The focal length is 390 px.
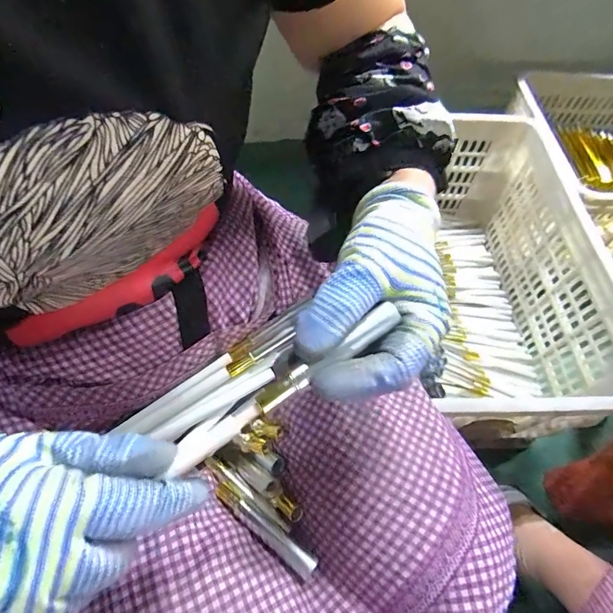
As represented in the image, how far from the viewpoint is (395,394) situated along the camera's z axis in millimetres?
303

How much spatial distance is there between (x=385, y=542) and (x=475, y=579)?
0.053m

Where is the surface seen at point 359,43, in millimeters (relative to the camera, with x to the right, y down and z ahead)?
(42, -210, 311)

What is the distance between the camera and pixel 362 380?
19.1cm

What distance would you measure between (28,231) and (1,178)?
0.023 meters

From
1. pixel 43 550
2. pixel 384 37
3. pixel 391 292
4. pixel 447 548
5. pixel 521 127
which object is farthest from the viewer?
pixel 521 127

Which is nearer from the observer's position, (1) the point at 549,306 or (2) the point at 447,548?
(2) the point at 447,548

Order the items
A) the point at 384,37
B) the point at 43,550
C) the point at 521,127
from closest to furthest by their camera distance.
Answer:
the point at 43,550 < the point at 384,37 < the point at 521,127

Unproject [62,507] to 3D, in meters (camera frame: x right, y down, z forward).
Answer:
(-0.094, 0.077, 0.149)

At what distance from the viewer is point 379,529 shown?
0.245 meters

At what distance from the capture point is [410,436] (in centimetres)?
27.8

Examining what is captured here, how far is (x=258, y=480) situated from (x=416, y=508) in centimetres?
11.8

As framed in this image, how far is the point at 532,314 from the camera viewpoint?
690 millimetres

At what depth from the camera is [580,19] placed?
0.946 metres

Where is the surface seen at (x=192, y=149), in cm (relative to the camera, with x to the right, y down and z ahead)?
(-5.6, -7.6, 18.8)

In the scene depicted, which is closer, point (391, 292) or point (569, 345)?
point (391, 292)

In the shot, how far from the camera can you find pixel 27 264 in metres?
0.174

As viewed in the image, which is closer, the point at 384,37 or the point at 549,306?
the point at 384,37

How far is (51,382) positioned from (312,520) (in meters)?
0.216

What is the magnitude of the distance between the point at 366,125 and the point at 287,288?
0.150m

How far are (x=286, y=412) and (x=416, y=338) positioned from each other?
0.143 metres

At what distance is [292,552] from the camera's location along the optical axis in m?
0.264

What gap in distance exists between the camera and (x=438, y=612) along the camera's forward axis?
0.226m
